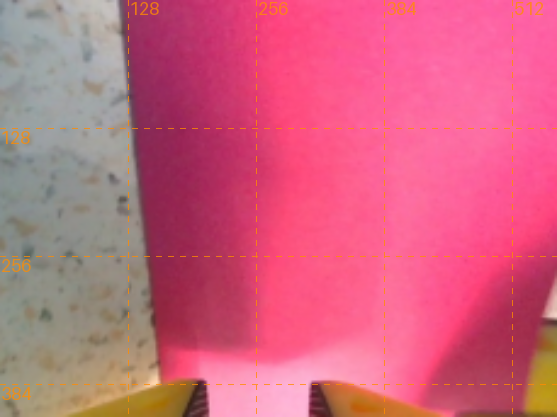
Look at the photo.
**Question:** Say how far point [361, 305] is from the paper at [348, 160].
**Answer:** 36 millimeters.

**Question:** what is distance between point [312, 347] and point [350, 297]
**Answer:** 15 millimeters.

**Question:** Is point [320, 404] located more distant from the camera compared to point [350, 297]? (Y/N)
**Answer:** N.

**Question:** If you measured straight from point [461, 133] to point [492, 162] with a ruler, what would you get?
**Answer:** 12 millimeters.

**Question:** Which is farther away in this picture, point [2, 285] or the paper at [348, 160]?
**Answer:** The paper at [348, 160].

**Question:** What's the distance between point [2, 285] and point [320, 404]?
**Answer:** 57 millimeters.

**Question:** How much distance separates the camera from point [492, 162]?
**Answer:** 109 millimeters.

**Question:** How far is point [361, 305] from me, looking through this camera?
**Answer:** 110 millimeters.

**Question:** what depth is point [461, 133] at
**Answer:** 104 millimeters.

